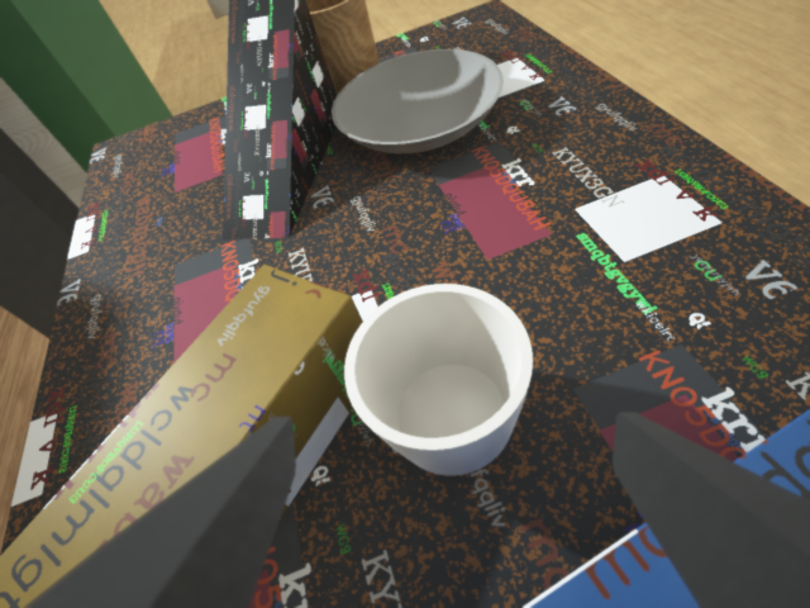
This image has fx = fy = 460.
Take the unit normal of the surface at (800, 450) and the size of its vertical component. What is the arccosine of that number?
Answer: Approximately 0°
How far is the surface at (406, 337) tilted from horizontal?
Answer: Approximately 82°
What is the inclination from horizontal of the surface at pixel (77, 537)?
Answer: Approximately 0°
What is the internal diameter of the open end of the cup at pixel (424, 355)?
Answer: Approximately 7.2 centimetres
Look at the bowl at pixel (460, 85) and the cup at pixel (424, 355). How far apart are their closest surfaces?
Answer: Approximately 16.5 centimetres
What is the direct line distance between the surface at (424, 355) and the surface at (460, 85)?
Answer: Approximately 28.7 centimetres
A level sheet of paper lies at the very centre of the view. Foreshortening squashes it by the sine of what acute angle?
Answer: Approximately 51°
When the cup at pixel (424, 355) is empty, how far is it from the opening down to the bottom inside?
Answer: Approximately 5.6 centimetres
